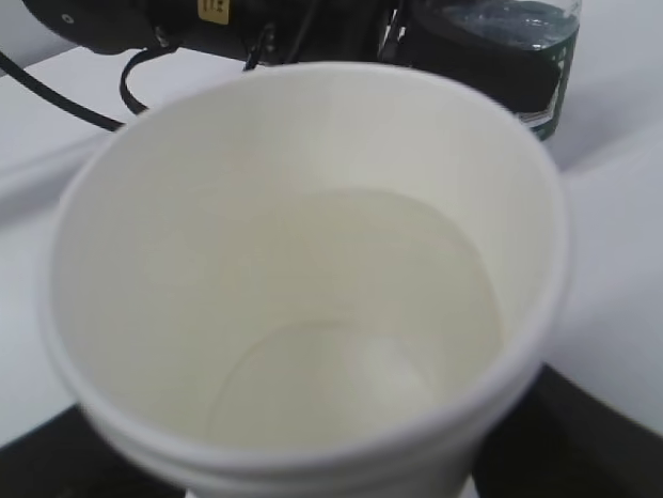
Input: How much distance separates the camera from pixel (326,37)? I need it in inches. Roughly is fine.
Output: 9 in.
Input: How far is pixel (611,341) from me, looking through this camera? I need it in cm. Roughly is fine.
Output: Roughly 22 cm.
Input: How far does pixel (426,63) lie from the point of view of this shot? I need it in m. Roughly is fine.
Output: Estimated at 0.23 m.
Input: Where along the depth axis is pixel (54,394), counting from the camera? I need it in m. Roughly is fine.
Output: That's 0.27 m.
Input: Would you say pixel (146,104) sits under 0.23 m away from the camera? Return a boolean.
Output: false
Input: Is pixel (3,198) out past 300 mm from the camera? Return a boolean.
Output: true
